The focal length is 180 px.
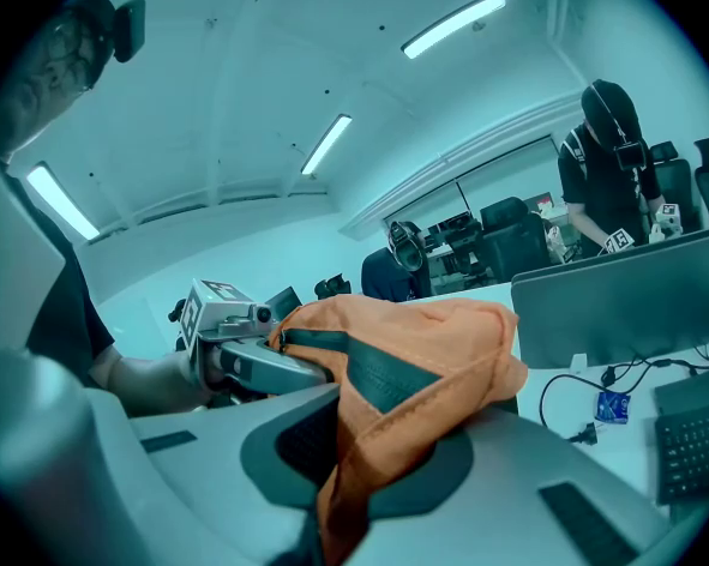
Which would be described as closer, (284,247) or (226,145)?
(226,145)

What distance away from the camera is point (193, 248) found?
7.700ft

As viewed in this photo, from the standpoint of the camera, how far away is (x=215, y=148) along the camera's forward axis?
5.538 feet

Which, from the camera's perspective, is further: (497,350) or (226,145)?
(226,145)

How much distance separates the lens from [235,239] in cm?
276.0

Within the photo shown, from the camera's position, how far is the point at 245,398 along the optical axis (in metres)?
0.144

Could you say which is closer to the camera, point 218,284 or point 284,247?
point 218,284

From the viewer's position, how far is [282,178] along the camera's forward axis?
3.180 meters

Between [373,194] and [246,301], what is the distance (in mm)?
3714

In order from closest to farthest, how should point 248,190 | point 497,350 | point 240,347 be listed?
point 497,350
point 240,347
point 248,190

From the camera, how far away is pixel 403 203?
133.65 inches

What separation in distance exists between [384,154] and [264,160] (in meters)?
2.090

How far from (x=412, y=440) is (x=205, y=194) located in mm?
3898

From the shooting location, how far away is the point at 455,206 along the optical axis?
9.680 ft

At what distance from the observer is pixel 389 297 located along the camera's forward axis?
140.7cm

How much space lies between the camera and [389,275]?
1348 mm

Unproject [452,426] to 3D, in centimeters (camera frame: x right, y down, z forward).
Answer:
(4.1, 6.0, 5.7)

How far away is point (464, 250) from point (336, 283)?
73.68 inches

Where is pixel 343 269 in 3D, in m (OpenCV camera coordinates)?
(-0.222, -0.284, 3.710)

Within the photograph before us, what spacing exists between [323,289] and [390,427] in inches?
83.01

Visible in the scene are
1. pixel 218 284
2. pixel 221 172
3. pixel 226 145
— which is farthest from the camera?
pixel 221 172

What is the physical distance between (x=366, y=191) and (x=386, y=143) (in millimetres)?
1000

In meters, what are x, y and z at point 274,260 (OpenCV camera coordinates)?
(-1.396, -0.391, 3.006)
